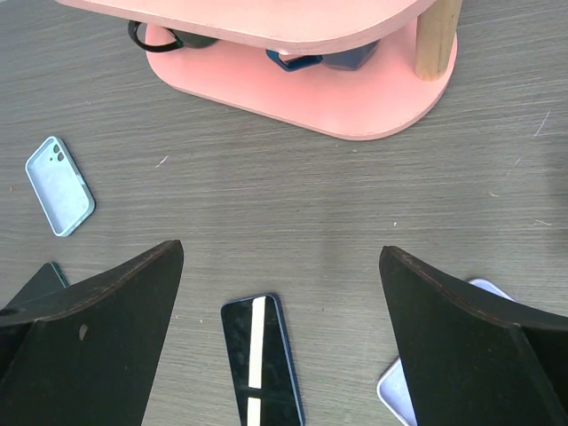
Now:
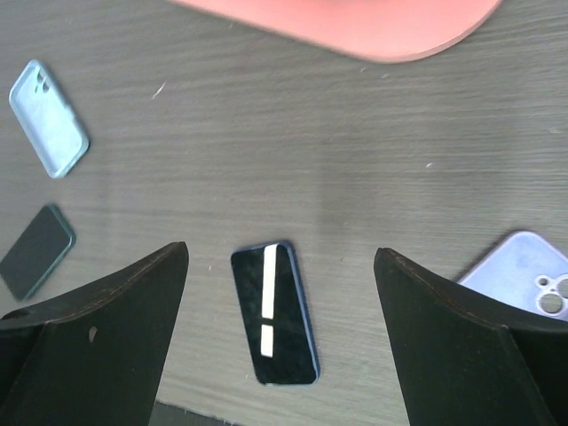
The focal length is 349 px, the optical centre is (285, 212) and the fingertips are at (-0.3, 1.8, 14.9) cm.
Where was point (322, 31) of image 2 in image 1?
[303, 115]
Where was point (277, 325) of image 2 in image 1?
[264, 375]
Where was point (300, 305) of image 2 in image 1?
[285, 354]
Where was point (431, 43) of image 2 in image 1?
[391, 126]
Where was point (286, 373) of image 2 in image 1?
[272, 424]
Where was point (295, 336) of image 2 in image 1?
[281, 385]
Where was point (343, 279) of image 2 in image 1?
[325, 328]
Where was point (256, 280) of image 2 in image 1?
[244, 331]
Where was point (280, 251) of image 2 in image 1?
[268, 302]
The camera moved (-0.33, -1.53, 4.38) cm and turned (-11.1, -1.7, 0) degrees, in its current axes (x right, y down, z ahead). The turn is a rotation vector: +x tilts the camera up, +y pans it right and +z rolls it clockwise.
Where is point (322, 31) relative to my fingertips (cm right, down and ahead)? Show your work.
Match in image 1: (303, 115)
Lens distortion: small
Without the rotation = (303, 115) rotated by (11.1, 1.7, 0) degrees = (315, 37)
Disparity in x = 315 - 322 = -7 px, too small to triangulate
Depth by eye: about 30.6 cm
Right of the camera = (x - centre x) * depth / focal length = (322 - 285) * 30.6 / 349 = 3.2 cm
Down from the camera = (y - centre y) * depth / focal length = (31 - 212) * 30.6 / 349 = -15.9 cm
Offset = (right, down, depth) - fingertips = (3.2, -15.9, 30.6) - (-0.3, 1.8, 14.9) = (3.5, -17.7, 15.7) cm
Between the fingers? no
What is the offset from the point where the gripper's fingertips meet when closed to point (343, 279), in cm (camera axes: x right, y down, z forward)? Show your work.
Match in image 1: (325, 328)
Lens distortion: small
Without the rotation = (325, 328) rotated by (11.1, 1.7, 0) degrees = (334, 257)
Disparity in y = 257 - 279 = -22 px
Pixels from centre = 257 - 212 = 45 px
Depth = (focal length * move down - pixels from centre * move ahead) / disparity = (349 * (-1.53) - 45 * 4.38) / (-22) = (-533.97 - 197.1) / (-22) = -731.07 / (-22) = 33.2 cm
Right of the camera = (x - centre x) * depth / focal length = (343 - 285) * 33.2 / 349 = 5.5 cm
Down from the camera = (y - centre y) * depth / focal length = (279 - 212) * 33.2 / 349 = 6.4 cm
Offset = (right, down, depth) - fingertips = (5.5, 6.4, 33.2) - (-0.3, 1.8, 14.9) = (5.8, 4.6, 18.3) cm
Between the fingers? no
